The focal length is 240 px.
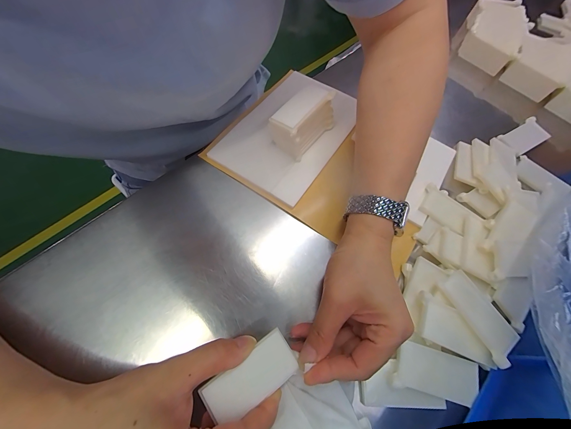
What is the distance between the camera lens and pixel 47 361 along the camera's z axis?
0.200m

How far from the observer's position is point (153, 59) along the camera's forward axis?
0.193 metres

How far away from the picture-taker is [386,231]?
215 mm

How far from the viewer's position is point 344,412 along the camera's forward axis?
0.615ft

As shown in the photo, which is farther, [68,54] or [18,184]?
[18,184]

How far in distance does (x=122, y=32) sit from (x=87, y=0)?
22 mm

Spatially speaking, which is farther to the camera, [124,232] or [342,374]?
[124,232]

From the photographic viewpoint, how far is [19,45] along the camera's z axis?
0.153 m

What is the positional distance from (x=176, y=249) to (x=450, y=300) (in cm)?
50.3

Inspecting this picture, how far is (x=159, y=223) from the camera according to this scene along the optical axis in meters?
0.532

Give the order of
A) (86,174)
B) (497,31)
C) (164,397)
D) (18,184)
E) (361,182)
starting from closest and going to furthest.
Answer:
(164,397)
(361,182)
(497,31)
(18,184)
(86,174)

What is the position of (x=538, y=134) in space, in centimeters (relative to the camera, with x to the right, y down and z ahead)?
(37.8, -11.9, 36.6)

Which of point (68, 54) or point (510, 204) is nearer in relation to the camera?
point (68, 54)

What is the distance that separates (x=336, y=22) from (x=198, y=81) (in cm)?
174.4

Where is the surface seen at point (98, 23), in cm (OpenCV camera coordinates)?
(-12.3, -12.6, 16.1)

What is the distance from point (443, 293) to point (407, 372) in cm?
8.0

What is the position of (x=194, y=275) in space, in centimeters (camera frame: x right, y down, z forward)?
(-20.2, 13.4, 54.1)

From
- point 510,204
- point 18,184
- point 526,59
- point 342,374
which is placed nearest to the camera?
point 342,374

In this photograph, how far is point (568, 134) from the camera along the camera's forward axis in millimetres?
386

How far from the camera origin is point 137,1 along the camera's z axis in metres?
0.164

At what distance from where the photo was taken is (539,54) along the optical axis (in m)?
0.386

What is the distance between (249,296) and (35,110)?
1.537 feet

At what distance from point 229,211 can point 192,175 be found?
0.118 meters
